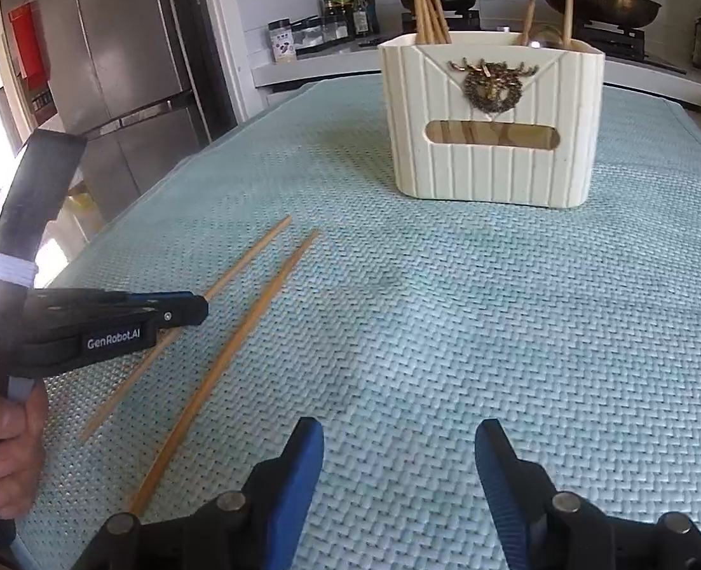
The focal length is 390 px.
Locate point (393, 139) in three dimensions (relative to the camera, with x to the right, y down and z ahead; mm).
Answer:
(31, -114, 289)

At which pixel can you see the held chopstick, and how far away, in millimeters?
(250, 256), 290 millimeters

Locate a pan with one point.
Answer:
[601, 7]

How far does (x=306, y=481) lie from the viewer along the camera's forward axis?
0.094m

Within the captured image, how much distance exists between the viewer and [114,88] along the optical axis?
97.1 centimetres

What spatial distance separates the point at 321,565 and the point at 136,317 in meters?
0.132

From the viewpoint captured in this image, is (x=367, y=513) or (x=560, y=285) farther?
(x=560, y=285)

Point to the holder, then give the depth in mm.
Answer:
(493, 137), 251 mm

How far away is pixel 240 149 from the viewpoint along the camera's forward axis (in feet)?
1.688

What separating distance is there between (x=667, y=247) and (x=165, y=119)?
1180mm

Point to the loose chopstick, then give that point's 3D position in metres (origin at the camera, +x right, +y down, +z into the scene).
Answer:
(248, 322), at (-0.063, 0.022, 0.234)

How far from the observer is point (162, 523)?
0.071 meters

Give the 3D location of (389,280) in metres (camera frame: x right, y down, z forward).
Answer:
(0.024, -0.003, 0.236)

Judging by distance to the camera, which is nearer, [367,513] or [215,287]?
[367,513]

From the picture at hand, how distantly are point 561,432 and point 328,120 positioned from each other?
507 millimetres

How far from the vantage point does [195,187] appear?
440mm

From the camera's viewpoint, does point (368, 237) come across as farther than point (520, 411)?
Yes

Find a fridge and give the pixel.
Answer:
(105, 42)

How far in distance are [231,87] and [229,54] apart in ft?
0.281

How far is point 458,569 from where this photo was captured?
110 mm

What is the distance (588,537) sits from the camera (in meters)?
0.053

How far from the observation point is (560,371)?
0.165 meters
